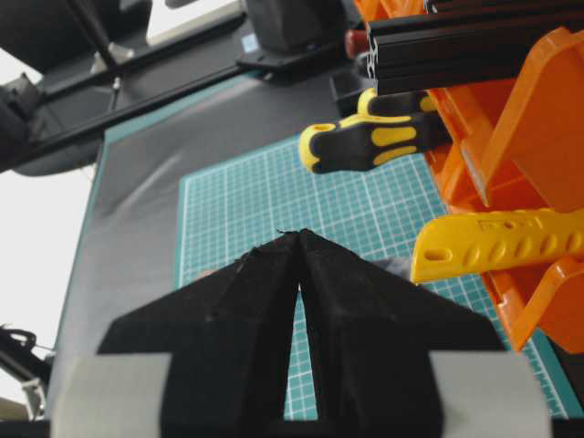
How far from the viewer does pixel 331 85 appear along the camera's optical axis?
659mm

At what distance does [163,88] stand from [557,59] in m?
0.76

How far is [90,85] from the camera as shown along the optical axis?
0.94m

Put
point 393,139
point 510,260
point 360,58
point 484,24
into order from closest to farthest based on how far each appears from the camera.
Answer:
1. point 484,24
2. point 510,260
3. point 393,139
4. point 360,58

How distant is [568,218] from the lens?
0.860 ft

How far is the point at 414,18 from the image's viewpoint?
0.20m

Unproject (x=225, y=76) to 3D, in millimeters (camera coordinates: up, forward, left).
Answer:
(200, 782, 83)

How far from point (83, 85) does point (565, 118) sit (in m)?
0.90

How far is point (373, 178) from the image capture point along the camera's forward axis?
563 mm

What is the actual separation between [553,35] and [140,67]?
0.85 metres

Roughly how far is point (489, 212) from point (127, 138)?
57.9cm

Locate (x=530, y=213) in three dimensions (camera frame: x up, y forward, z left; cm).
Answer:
(0.6, 26.9, -11.0)

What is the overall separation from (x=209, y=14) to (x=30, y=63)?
0.74m

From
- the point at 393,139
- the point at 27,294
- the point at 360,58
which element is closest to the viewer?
the point at 393,139

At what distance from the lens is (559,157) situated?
175mm

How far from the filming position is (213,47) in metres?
0.88

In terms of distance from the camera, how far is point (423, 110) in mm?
335

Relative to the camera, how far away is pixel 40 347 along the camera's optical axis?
0.56m

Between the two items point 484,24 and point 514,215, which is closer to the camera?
point 484,24

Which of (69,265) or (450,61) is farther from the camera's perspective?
(69,265)

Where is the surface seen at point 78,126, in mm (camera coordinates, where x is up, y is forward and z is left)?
(141, 825, 293)

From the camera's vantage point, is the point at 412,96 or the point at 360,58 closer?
the point at 412,96

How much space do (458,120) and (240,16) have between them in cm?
75.3
